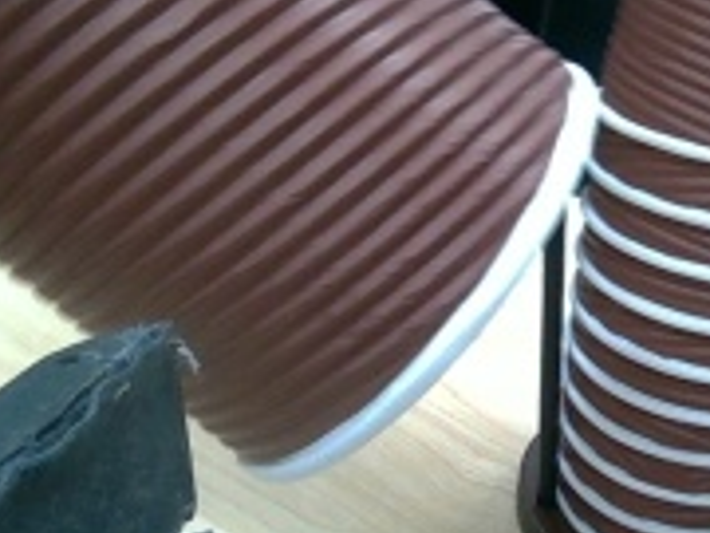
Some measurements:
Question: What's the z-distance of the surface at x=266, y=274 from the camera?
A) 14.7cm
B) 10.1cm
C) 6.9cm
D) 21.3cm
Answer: B) 10.1cm

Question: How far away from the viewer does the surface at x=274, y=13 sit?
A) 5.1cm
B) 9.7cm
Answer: B) 9.7cm

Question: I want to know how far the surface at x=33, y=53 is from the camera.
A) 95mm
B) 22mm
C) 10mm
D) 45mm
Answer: A) 95mm

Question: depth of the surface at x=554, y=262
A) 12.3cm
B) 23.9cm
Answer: B) 23.9cm

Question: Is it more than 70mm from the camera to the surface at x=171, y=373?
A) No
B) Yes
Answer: B) Yes

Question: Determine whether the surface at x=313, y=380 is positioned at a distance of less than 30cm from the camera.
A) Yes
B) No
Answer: A) Yes

